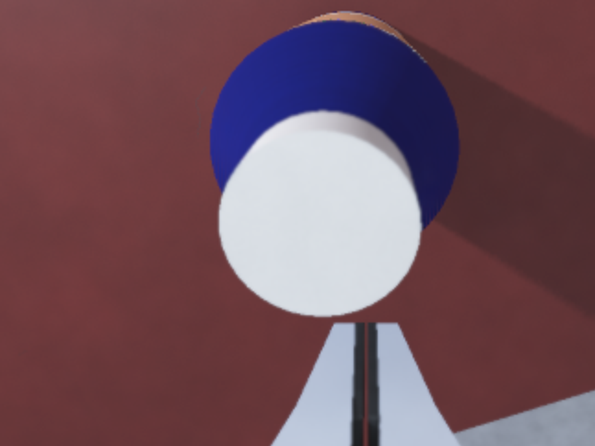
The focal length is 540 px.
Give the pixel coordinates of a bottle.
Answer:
(330, 170)

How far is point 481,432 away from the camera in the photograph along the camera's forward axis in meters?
1.19

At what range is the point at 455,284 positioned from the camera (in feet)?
0.76

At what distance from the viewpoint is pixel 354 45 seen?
10.2 cm

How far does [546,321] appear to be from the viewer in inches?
9.23

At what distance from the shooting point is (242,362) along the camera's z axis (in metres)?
0.26
